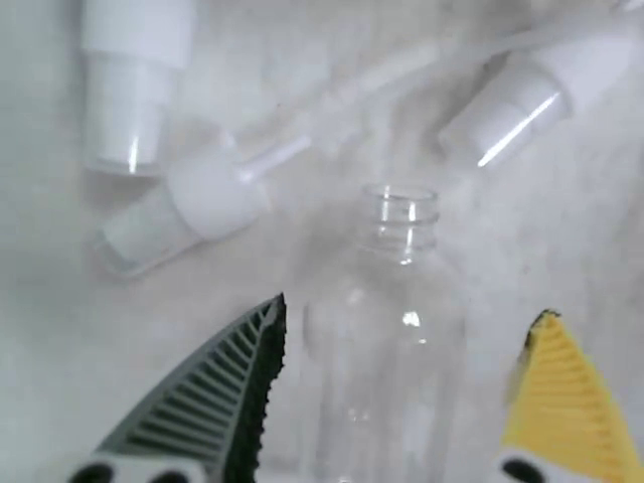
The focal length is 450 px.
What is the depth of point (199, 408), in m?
0.090
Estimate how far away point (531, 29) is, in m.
0.119
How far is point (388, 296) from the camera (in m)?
0.140
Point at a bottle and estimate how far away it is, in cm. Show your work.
Pixel: (383, 331)
Edge pixels: (303, 331), (462, 339)
Apparent size = √((462 - 303)² + (339 - 331)²) = 159 px
True size ≈ 5.1 cm
Depth = focal length · true size / apparent size = 450 · 5.1 / 159 = 14.4 cm
